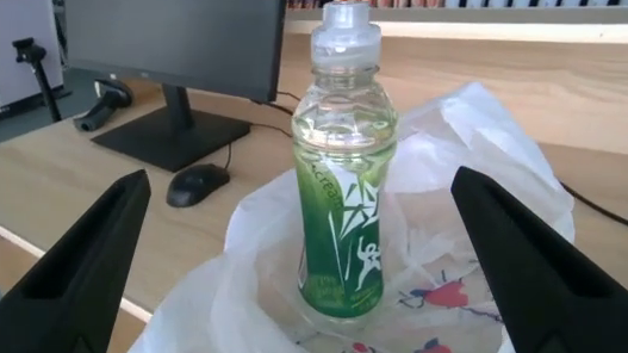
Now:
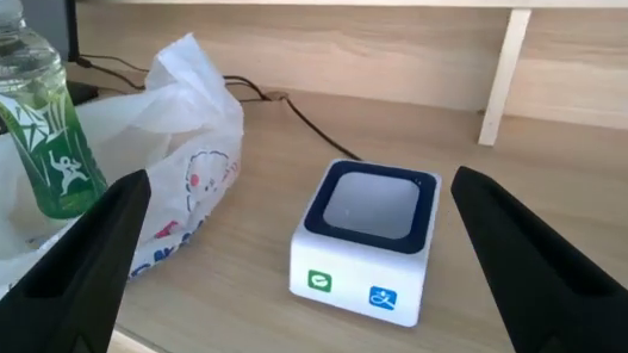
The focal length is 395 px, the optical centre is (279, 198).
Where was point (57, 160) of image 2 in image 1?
[364, 248]
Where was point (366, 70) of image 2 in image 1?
[601, 118]
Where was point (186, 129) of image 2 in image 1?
[425, 189]
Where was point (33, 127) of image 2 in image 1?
[359, 208]
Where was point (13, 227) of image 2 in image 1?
[276, 323]
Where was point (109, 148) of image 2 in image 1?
hidden
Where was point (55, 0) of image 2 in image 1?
[260, 31]
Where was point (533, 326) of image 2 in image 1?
on the gripper
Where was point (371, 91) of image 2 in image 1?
[601, 141]
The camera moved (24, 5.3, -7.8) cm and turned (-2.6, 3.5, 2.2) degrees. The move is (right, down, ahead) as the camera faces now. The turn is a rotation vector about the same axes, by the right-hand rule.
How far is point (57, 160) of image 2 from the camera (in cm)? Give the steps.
Match in image 1: (364, 248)
Lens distortion: small
Corrected for the turn = (364, 248) rotated by (2.6, -3.5, -2.2) degrees = (340, 227)
Disparity in x = 340 - 57 = 283 px
Pixels from centre = 340 - 279 = 61 px
Depth = (focal length · move right - pixels from centre · move ahead) / disparity = (395 · 24 - 61 · (-7.8)) / 283 = (9480 - (-475.8)) / 283 = 9955.8 / 283 = 35.2 cm
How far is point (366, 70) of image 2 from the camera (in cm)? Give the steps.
Match in image 1: (601, 118)
Lens distortion: small
Corrected for the turn = (601, 118) rotated by (2.6, -3.5, -2.2) degrees = (562, 92)
Disparity in x = 562 - 366 = 196 px
Pixels from centre = 562 - 279 = 283 px
Depth = (focal length · move right - pixels from centre · move ahead) / disparity = (395 · 24 - 283 · (-7.8)) / 196 = (9480 - (-2207.4)) / 196 = 11687.4 / 196 = 59.6 cm
